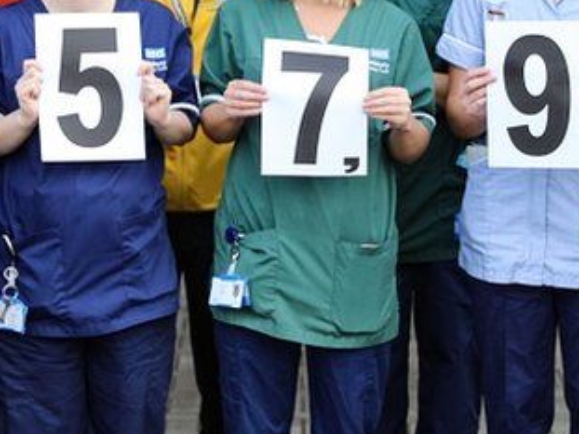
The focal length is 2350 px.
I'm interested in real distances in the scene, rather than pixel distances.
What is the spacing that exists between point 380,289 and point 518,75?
2.16ft

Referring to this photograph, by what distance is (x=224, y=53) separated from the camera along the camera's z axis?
601 cm

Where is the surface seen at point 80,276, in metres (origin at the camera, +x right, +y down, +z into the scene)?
(-0.52, 0.15, 5.86)

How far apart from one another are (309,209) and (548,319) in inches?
26.4

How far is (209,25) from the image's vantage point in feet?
20.7

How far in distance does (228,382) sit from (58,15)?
1.05m

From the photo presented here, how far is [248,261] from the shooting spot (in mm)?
5937

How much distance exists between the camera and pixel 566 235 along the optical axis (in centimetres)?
588

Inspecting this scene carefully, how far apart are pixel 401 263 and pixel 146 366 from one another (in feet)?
2.44

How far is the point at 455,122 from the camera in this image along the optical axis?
602 centimetres

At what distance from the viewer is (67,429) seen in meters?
6.02

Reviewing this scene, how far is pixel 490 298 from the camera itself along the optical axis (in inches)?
236

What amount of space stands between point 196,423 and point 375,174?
2729mm

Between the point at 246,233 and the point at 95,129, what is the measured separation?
48 centimetres

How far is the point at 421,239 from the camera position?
619 centimetres

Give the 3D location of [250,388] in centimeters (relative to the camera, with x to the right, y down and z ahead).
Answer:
(-10, 44, 606)

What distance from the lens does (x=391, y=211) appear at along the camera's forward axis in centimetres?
602

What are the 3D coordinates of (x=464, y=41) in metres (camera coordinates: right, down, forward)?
(0.45, -0.45, 6.00)
